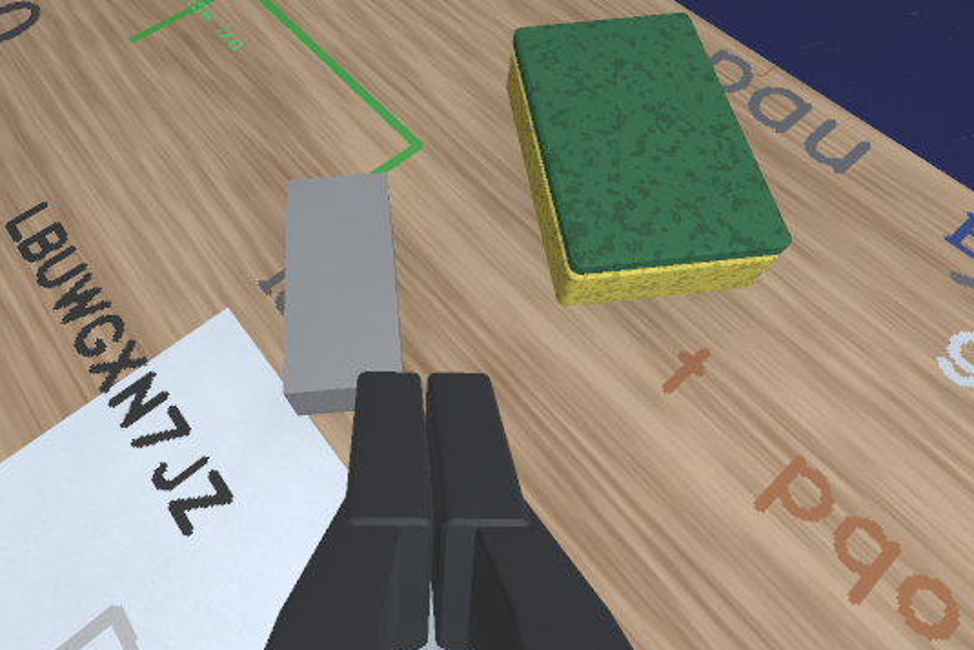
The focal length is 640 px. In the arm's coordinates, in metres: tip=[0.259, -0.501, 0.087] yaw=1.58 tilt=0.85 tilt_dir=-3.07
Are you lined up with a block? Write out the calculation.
Block: at (337, 290)
Going straight down, the gripper lands at: (425, 492)
Error right in the image ≈ -0.022 m
Error up in the image ≈ 0.045 m
Image right, in the arm's axes = (cos(yaw), sin(yaw)) = (cos(1.58), sin(1.58)) = (-0.009, 1.000)
Image up, in the arm's axes = (-sin(yaw), cos(yaw)) = (-1.000, -0.009)
Move = error right × image right + error up × image up = -0.022 × (-0.009, 1.000) + 0.045 × (-1.000, -0.009) = (-0.045, -0.022) m
New position = tip + move = (0.259, -0.501) + (-0.045, -0.022) = (0.214, -0.523) m
Distance to move = √((-0.045)² + (-0.022)²) = 0.050 m
Lined up (within 0.02 m)? 0.050 ≥ 0.02, so no
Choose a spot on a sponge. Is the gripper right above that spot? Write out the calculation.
Sponge: at (638, 162)
Going straight down, the gripper lands at: (425, 492)
Error right in the image ≈ 0.059 m
Error up in the image ≈ 0.078 m
Image right, in the arm's axes = (cos(yaw), sin(yaw)) = (cos(1.58), sin(1.58)) = (-0.009, 1.000)
Image up, in the arm's axes = (-sin(yaw), cos(yaw)) = (-1.000, -0.009)
Move = error right × image right + error up × image up = 0.059 × (-0.009, 1.000) + 0.078 × (-1.000, -0.009) = (-0.079, 0.058) m
New position = tip + move = (0.259, -0.501) + (-0.079, 0.058) = (0.180, -0.443) m
Distance to move = √((-0.079)² + 0.058²) = 0.098 m
Lined up (within 0.02 m)? 0.098 ≥ 0.02, so no
